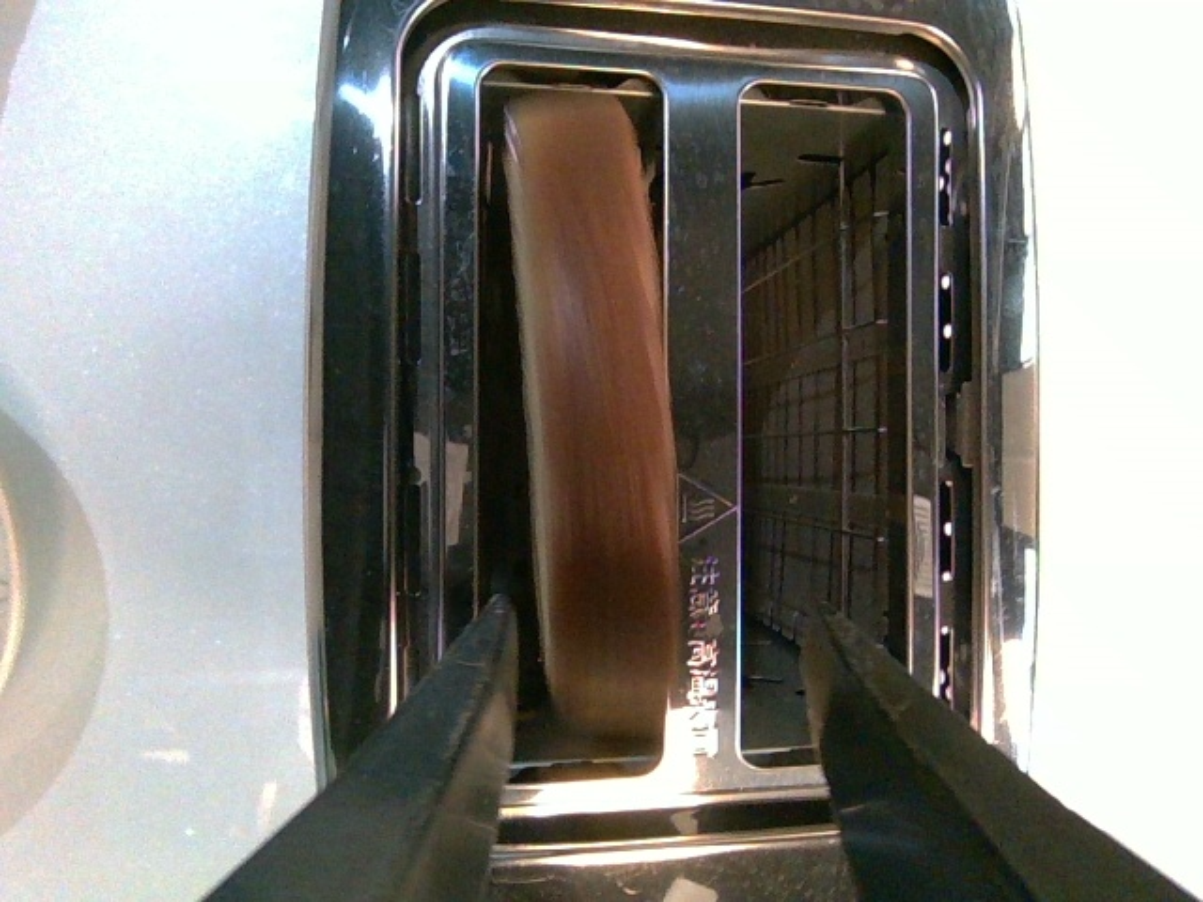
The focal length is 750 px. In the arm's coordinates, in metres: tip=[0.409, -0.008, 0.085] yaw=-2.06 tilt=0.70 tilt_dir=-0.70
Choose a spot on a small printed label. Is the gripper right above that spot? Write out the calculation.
Small printed label: pixel (921, 508)
Where the gripper would land: (636, 621)
Offset right in the picture ≈ 0.075 m
Offset up in the picture ≈ 0.023 m
Picture right, in the arm's axes = (cos(yaw), sin(yaw)) = (cos(-2.06), sin(-2.06)) = (-0.470, -0.883)
Picture up, in the arm's axes = (-sin(yaw), cos(yaw)) = (0.883, -0.470)
Move = offset right × picture right + offset up × picture up = 0.075 × (-0.470, -0.883) + 0.023 × (0.883, -0.470) = (-0.015, -0.077) m
Goal = tip + move = (0.409, -0.008) + (-0.015, -0.077) = (0.394, -0.085) m
Distance to move = √((-0.015)² + (-0.077)²) = 0.078 m
Lined up (within 0.02 m)? 0.078 ≥ 0.02, so no
